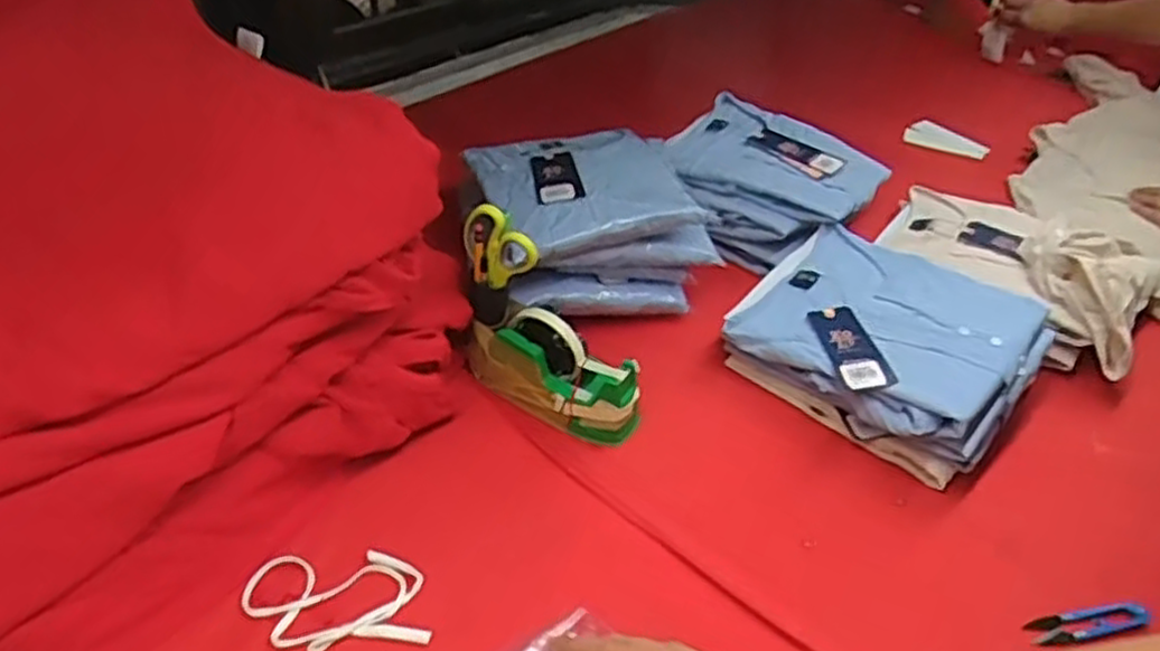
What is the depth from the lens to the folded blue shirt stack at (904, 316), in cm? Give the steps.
Opposite edges: (757, 284), (1019, 399)
Physical size across the line of sight ≈ 29.9 cm
Apparent size = √((1019 - 757)² + (399 - 284)²) = 286 px
Focal length ≈ 820 px
Distance from the camera = focal length · physical size / apparent size = 820 · 29.9 / 286 = 85.7 cm
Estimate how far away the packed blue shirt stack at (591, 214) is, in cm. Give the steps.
Opposite edges: (466, 261), (723, 261)
Physical size across the line of sight ≈ 29.2 cm
Apparent size = 723 - 466 = 257 px
Distance from the camera = focal length · physical size / apparent size = 820 · 29.2 / 257 = 93.2 cm
